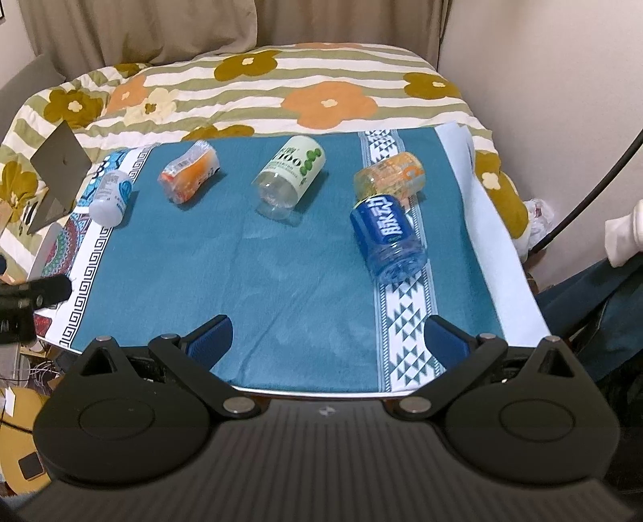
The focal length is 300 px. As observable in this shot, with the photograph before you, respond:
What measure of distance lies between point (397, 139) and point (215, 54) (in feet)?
3.781

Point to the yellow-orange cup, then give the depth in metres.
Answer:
[390,176], 0.349 metres

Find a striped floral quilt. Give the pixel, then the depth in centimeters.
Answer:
[240, 86], 90.6 centimeters

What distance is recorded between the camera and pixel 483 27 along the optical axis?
731mm

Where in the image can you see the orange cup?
(188,172)

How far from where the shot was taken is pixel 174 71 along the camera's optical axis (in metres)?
0.994

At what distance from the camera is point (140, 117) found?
878 millimetres

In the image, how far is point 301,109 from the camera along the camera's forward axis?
0.823 m

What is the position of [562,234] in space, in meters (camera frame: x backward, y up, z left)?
(-0.654, 0.046, -0.682)

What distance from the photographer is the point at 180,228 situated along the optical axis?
0.380m

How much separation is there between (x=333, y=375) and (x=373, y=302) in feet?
0.302

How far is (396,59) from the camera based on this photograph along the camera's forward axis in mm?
1026

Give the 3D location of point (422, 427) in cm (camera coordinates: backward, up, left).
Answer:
(-4.9, -3.5, -1.9)

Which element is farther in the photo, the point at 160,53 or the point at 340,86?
the point at 160,53

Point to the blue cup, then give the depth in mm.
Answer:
(388, 237), 303 mm

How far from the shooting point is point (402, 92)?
2.831ft

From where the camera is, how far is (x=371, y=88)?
87.7 cm

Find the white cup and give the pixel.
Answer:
(109,196)

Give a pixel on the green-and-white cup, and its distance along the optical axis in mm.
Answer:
(291, 176), 350 mm

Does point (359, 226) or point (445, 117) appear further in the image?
point (445, 117)

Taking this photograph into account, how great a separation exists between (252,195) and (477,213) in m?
0.300

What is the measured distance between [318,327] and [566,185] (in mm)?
752
